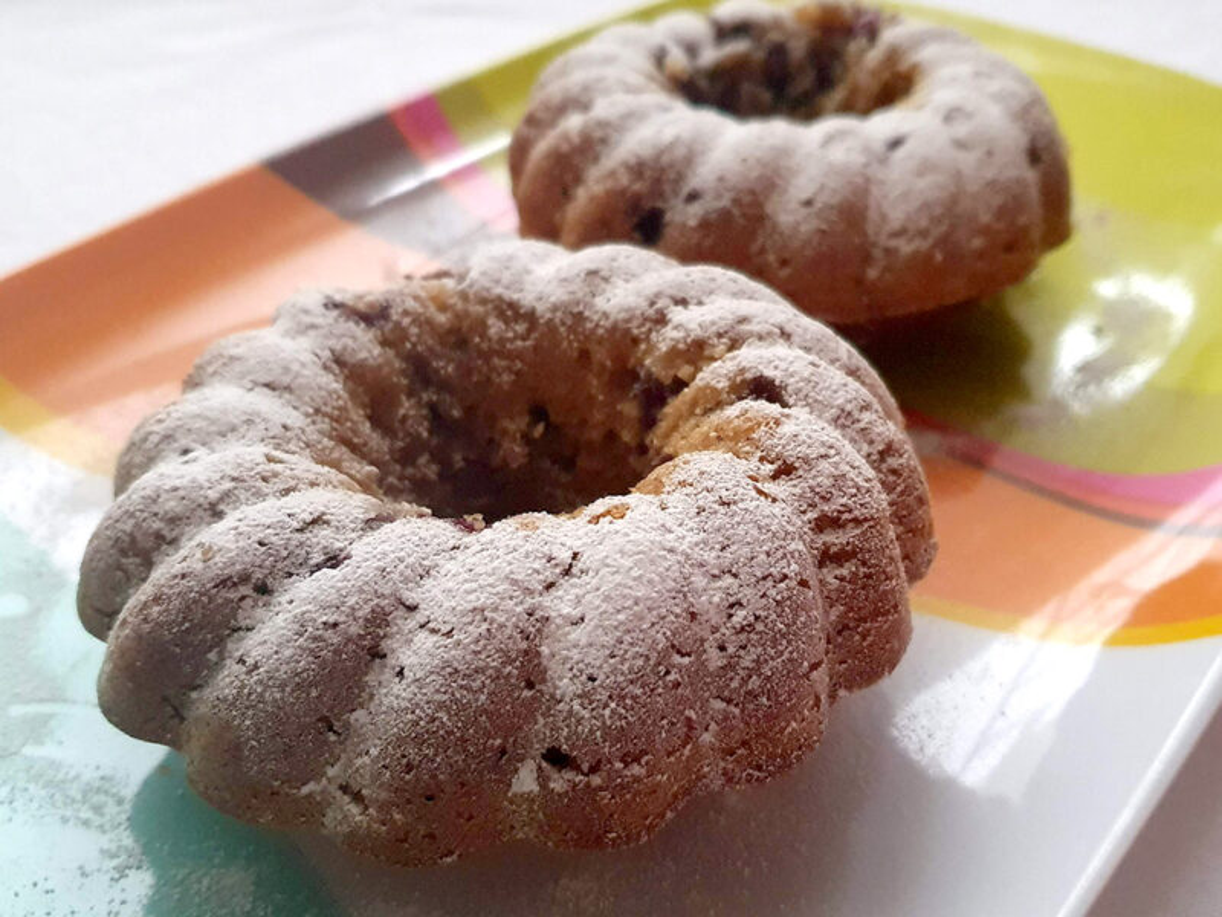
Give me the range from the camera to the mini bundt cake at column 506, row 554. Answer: 214 millimetres.
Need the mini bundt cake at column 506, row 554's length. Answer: 103 millimetres.
